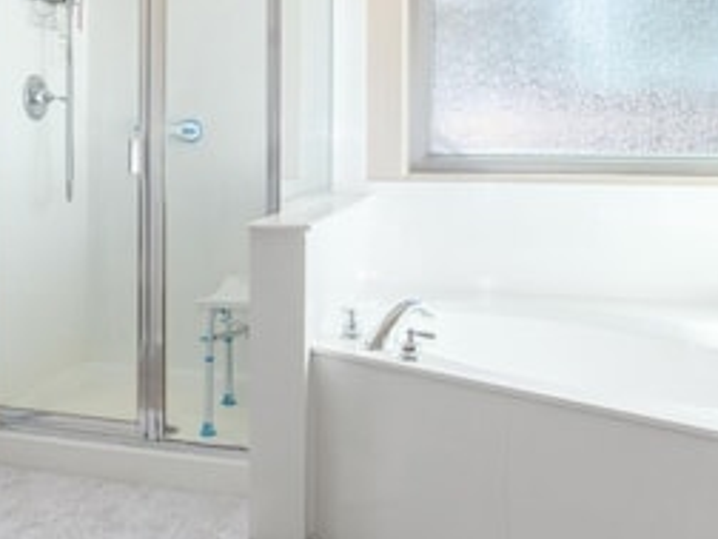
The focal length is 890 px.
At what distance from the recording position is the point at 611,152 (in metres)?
3.30

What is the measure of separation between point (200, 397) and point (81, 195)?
81cm

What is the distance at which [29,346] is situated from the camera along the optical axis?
2953 millimetres

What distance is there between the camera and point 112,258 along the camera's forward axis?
2925mm

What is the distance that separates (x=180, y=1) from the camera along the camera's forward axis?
8.98 feet

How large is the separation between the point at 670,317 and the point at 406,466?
1127mm

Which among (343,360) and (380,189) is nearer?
(343,360)

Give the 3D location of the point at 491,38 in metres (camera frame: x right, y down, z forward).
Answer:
(0.47, -0.84, 3.30)

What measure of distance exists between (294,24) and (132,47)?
21.2 inches

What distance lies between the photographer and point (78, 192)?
117 inches

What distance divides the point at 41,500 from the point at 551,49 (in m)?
2.26

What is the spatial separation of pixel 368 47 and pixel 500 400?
1582 mm

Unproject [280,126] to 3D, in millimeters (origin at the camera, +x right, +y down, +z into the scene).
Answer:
(-240, -430, 2664)

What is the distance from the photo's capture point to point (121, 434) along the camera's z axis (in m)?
2.77

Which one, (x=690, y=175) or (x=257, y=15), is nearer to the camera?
(x=257, y=15)

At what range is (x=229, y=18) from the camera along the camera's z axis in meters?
2.72

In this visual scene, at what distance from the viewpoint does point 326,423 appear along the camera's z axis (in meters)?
2.39

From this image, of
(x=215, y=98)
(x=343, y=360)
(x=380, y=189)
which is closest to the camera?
(x=343, y=360)

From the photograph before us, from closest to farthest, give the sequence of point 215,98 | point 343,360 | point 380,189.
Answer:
point 343,360
point 215,98
point 380,189

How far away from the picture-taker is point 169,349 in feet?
9.24

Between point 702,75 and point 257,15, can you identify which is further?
point 702,75

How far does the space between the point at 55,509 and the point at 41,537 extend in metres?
0.18

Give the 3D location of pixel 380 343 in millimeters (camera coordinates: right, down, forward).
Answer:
(42, 187, 2447)
